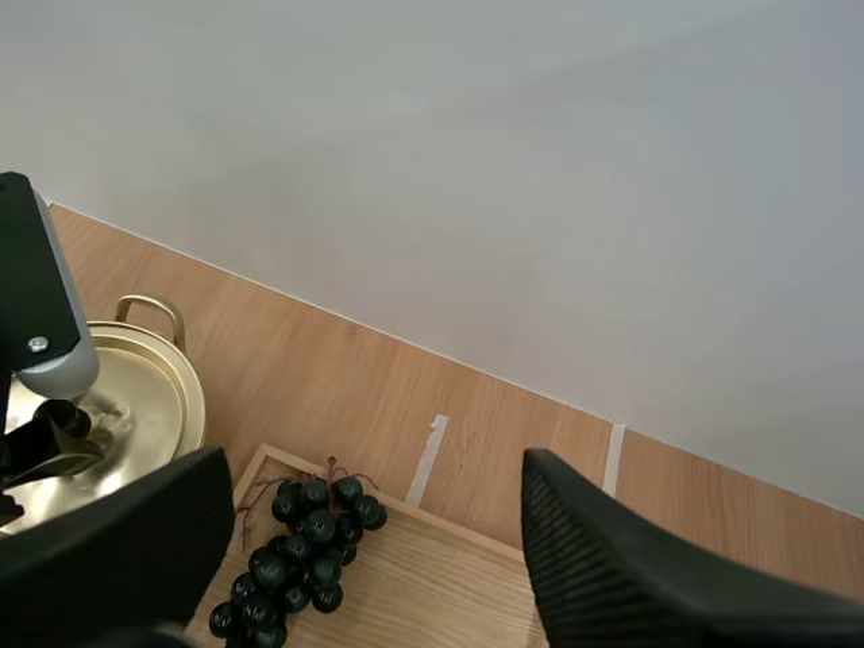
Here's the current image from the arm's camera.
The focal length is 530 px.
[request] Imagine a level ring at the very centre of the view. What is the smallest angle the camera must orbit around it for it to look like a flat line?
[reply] About 57°.
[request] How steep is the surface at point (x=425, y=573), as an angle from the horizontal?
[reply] About 0°.
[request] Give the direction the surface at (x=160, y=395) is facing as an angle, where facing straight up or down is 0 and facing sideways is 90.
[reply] About 11°.
